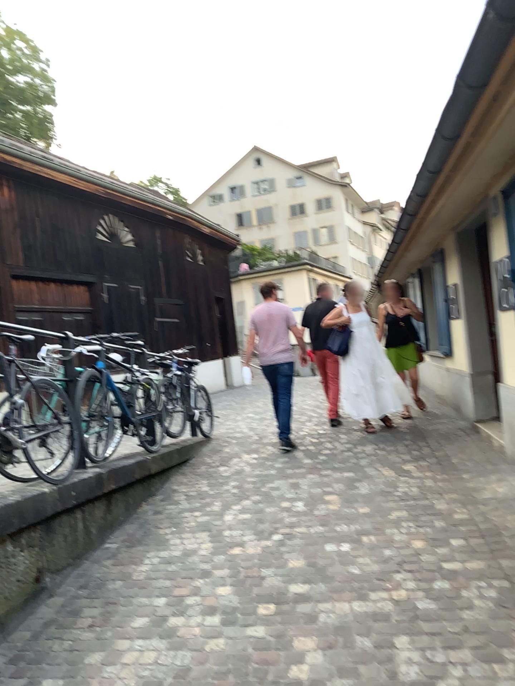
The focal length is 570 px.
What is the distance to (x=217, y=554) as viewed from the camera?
3.58m

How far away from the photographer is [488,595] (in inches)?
109

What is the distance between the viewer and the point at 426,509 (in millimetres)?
3932

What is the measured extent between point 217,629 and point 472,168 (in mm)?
3330

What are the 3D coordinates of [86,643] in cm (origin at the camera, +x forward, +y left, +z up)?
(274, 82, -144)

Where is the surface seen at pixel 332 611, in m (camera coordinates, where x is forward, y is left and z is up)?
(2.76, -0.36, -1.30)

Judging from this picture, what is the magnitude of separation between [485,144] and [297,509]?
276cm

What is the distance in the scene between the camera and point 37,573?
3246 millimetres

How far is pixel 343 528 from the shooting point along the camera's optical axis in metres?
3.78

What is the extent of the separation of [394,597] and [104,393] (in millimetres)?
2797

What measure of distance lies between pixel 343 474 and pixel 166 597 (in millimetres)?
2251

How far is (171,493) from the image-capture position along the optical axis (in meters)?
4.93

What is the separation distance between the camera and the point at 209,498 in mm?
4695

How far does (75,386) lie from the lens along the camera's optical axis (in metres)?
4.12

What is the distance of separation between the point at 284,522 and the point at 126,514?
51.0 inches

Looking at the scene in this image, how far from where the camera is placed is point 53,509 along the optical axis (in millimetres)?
3416

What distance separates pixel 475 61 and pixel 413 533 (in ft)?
8.68

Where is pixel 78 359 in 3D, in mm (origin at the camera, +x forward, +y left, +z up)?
(4219, 1330, -133)
